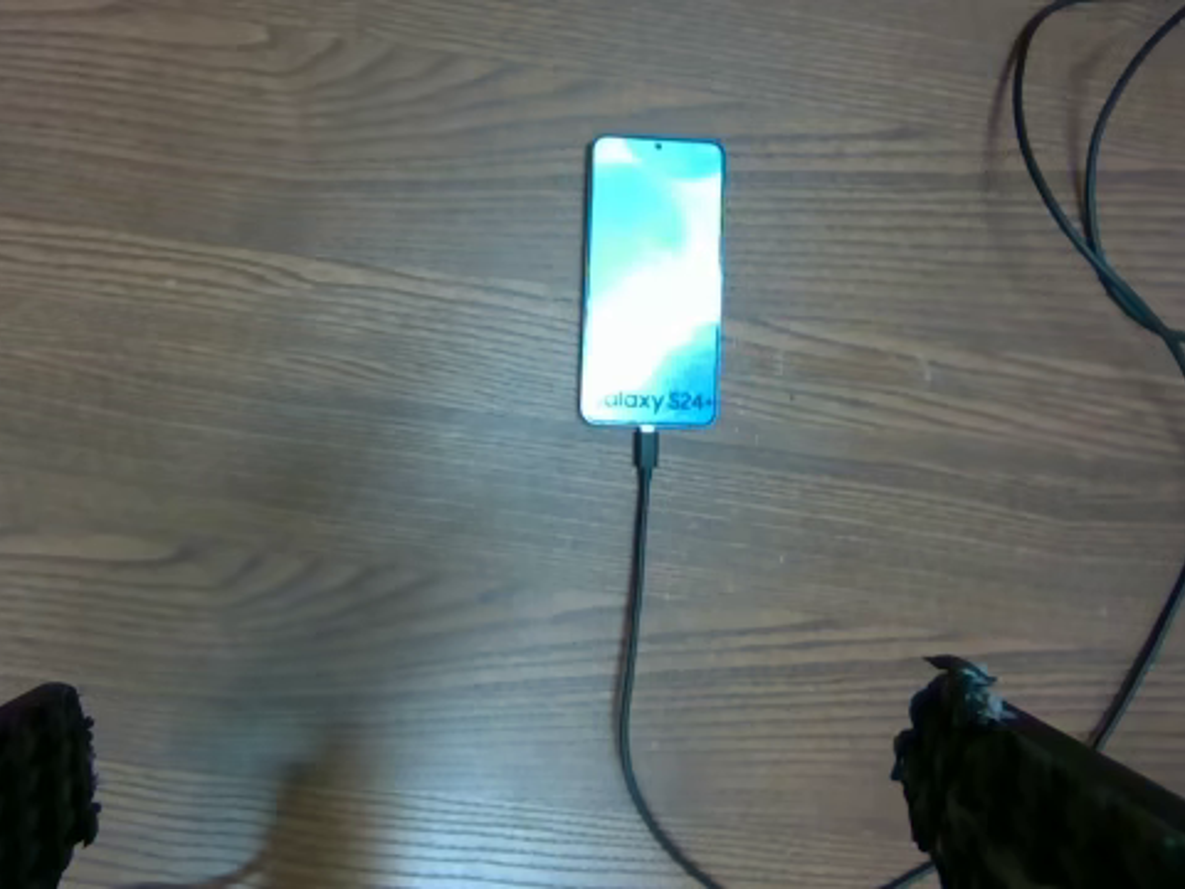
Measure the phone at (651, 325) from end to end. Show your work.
True span ≈ 15.7 cm
Endpoints: (648, 426), (659, 140)
Span in the image = √((659 − 648)² + (426 − 140)²) = 286 px
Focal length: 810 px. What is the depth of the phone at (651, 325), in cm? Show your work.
Depth = focal length × true span / span in the image = 810 × 15.7 / 286 = 44.5 cm
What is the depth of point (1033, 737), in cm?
7.7
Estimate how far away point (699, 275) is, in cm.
43.9
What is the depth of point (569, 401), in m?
0.44
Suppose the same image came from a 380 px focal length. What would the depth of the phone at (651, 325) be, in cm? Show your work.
Depth = focal length × true span / span in the image = 380 × 15.7 / 286 = 20.9 cm
